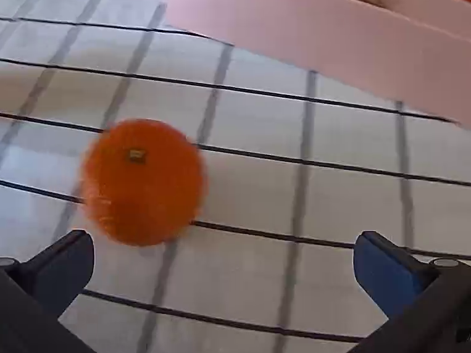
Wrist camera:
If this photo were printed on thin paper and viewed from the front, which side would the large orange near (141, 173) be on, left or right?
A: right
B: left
B

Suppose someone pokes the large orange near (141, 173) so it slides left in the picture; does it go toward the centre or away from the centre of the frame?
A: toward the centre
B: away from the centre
B

